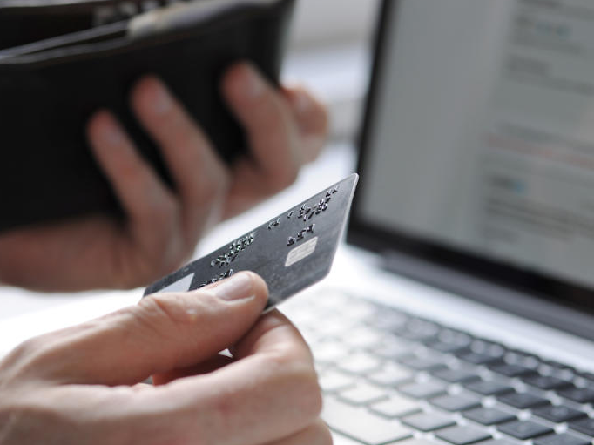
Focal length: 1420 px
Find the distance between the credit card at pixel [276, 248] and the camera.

18.6 in

